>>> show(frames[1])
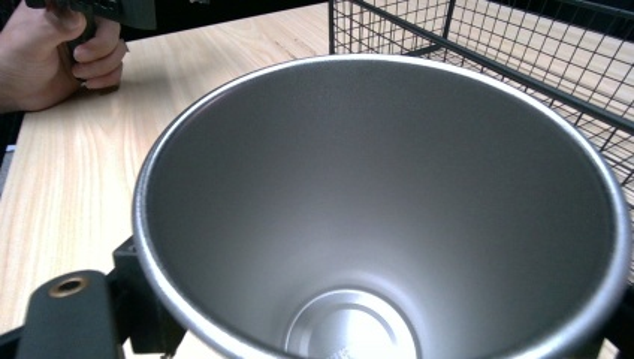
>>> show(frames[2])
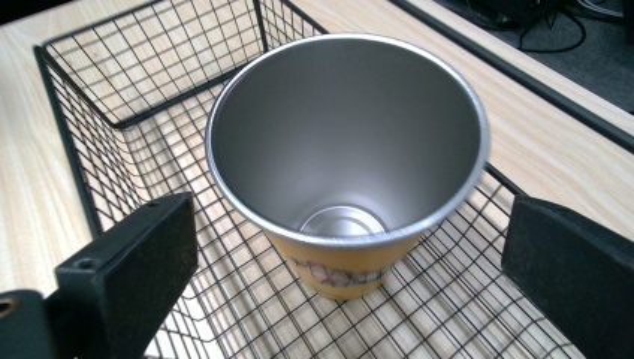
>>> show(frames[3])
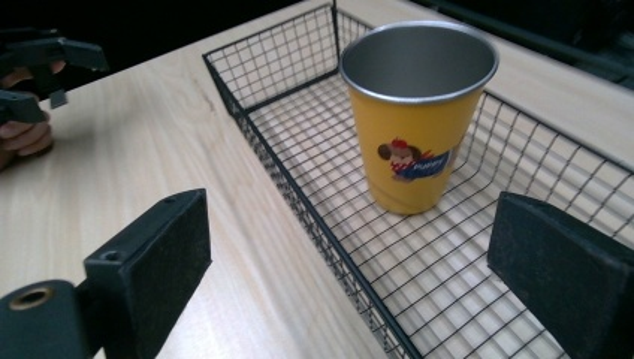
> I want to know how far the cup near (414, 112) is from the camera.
16.1 cm.
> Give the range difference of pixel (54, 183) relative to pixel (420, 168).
13.7 cm.
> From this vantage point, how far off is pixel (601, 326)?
6.1 cm.
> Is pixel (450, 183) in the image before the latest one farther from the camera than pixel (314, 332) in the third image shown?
No.
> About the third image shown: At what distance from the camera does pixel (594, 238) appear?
6.5 cm.
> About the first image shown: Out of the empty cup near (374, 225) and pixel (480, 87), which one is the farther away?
The empty cup near (374, 225).
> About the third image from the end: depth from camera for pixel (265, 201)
9.5 cm.
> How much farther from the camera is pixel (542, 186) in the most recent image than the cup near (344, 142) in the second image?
8.0 cm.
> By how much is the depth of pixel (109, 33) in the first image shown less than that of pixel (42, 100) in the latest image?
17.9 cm.
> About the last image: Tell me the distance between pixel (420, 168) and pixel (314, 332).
12.2 cm.
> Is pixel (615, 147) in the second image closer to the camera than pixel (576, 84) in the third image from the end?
Yes.
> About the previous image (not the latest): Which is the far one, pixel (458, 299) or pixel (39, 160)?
Pixel (39, 160).
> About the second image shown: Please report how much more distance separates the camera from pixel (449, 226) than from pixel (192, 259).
11.5 cm.
